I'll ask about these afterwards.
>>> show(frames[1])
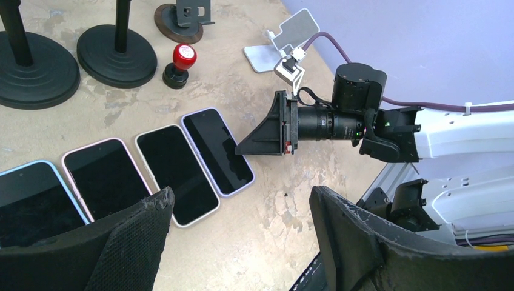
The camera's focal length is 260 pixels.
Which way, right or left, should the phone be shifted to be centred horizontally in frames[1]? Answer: right
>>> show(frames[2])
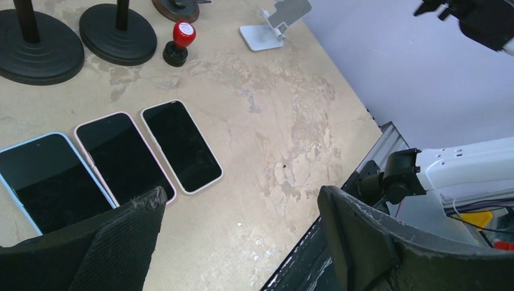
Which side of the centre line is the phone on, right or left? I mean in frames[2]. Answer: left
